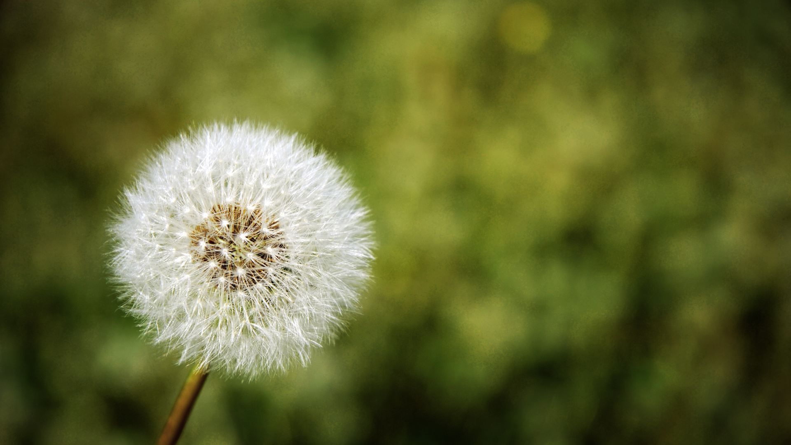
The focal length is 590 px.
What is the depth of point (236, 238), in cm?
9.9
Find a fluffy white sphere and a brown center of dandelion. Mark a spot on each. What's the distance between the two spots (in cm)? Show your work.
Fluffy white sphere: pixel (242, 247), depth: about 9.9 cm
Brown center of dandelion: pixel (238, 246), depth: about 9.9 cm
Difference across the image: about 0.1 cm
Depth difference = 9.9 - 9.9 = 0.0 cm
Distance = sqrt(difference across the image^2 + depth difference^2) = sqrt(0.1^2 + 0.0^2) = 0.1 cm
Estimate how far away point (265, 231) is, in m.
0.099
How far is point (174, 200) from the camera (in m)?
0.100
